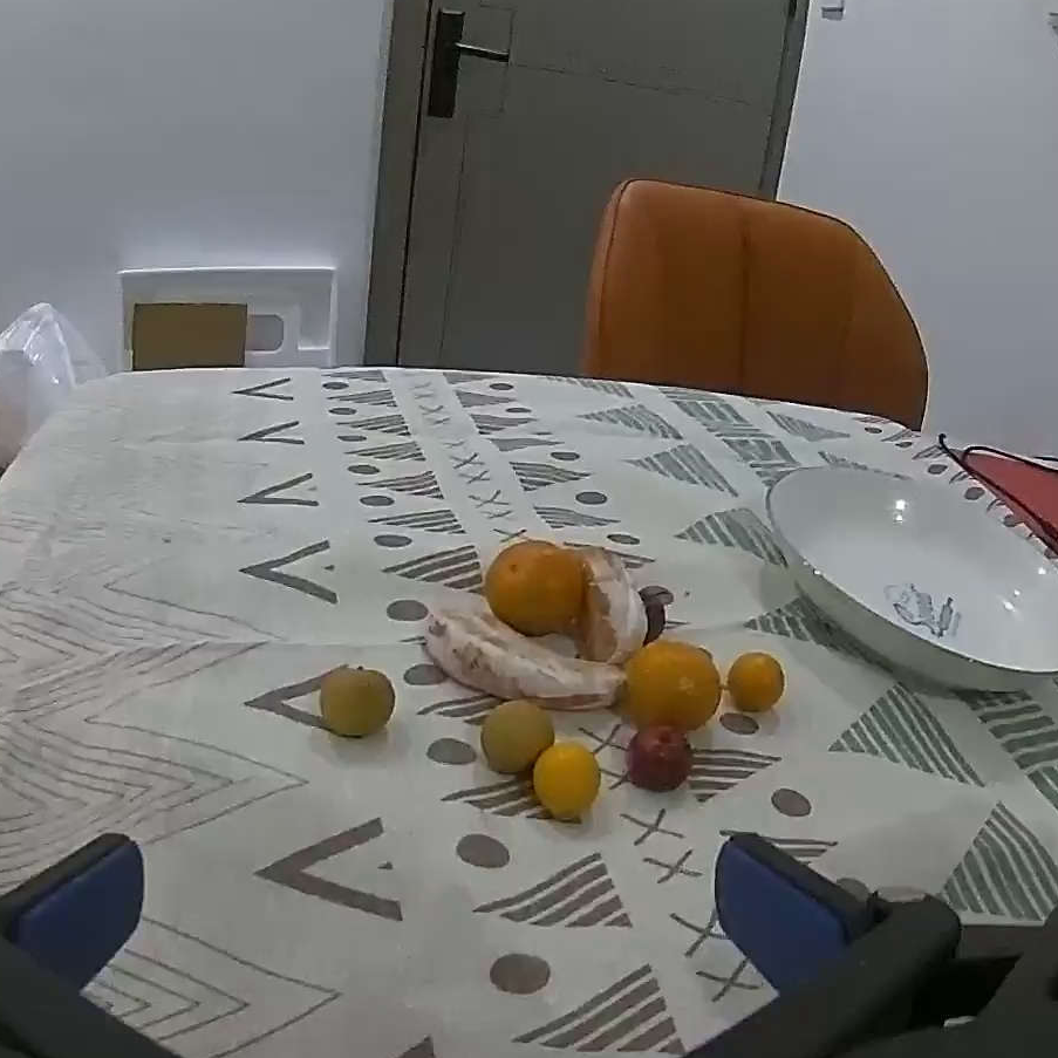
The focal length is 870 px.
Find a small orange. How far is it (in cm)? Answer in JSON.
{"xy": [674, 684], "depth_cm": 32.1}
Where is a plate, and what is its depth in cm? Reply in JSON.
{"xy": [941, 589], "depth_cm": 44.8}
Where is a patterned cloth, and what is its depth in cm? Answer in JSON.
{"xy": [127, 637], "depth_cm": 34.8}
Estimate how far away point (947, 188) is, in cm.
113.4
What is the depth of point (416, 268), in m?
1.705
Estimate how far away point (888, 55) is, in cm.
119.5
